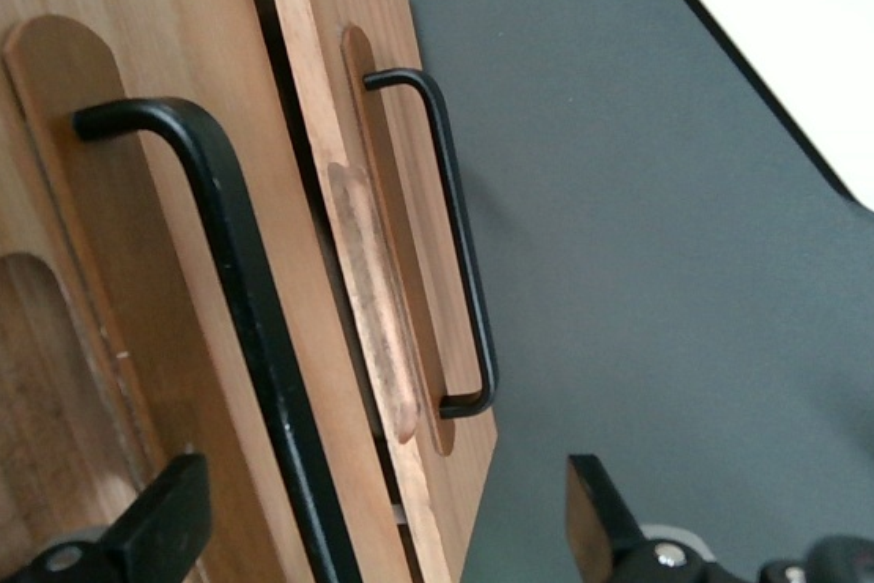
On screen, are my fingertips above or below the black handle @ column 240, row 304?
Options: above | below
below
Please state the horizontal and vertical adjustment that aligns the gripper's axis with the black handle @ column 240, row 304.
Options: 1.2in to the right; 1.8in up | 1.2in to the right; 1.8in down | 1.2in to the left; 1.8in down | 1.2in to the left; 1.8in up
1.2in to the left; 1.8in up
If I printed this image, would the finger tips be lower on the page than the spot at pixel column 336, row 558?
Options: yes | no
no
